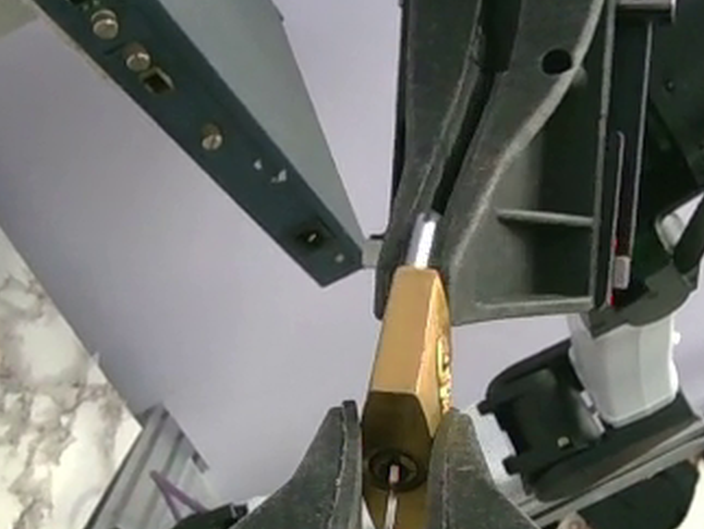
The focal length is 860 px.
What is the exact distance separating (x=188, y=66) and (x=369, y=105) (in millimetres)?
410

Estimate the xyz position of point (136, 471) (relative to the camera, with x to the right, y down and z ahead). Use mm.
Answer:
(-202, 196, 817)

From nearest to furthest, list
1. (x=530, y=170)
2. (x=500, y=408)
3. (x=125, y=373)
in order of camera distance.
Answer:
(x=530, y=170) < (x=500, y=408) < (x=125, y=373)

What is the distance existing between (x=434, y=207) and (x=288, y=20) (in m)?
0.646

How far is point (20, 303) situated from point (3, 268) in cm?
3.4

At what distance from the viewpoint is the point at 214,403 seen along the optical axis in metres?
0.922

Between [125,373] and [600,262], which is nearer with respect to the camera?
[600,262]

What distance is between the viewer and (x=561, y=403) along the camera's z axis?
0.587 meters

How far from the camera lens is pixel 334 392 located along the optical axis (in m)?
0.917

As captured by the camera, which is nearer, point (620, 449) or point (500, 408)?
point (620, 449)

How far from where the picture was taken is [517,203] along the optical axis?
0.201 metres

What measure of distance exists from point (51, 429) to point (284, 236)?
30.7 cm

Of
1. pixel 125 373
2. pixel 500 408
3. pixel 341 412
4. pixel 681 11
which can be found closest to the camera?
pixel 341 412

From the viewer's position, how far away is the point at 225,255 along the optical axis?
86.8 cm

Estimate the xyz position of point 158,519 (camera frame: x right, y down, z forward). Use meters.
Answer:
(-0.181, 0.240, 0.808)

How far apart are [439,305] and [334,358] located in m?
0.758

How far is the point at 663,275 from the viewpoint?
35.5 cm

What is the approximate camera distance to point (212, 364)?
90.6 cm

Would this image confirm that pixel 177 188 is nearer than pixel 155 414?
Yes

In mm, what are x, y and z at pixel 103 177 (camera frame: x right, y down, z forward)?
(-232, -81, 839)

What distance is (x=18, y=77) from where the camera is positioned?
31.86 inches

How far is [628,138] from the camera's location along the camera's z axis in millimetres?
239

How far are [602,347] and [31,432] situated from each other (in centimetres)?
46.7
